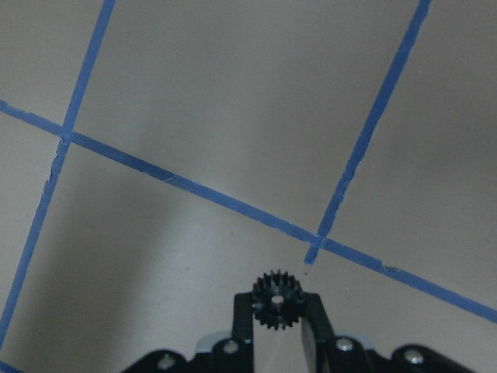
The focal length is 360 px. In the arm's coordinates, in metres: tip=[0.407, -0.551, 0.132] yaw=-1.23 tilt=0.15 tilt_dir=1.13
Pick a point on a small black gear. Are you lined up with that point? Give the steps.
Small black gear: pixel (278, 302)
Going straight down, the gripper lands at: (276, 316)
Offset right in the picture ~ 0.001 m
Offset up in the picture ~ 0.010 m
Picture right, in the arm's axes = (cos(yaw), sin(yaw)) = (cos(-1.23), sin(-1.23)) = (0.334, -0.942)
Picture up, in the arm's axes = (-sin(yaw), cos(yaw)) = (0.942, 0.334)
Move = offset right * picture right + offset up * picture up = 0.001 * (0.334, -0.942) + 0.010 * (0.942, 0.334) = (0.010, 0.002) m
Goal = tip + move = (0.407, -0.551) + (0.010, 0.002) = (0.417, -0.549) m
Length of the move = sqrt(0.010**2 + 0.002**2) = 0.010 m
Lined up (within 0.02 m)? 0.010 < 0.02, so yes
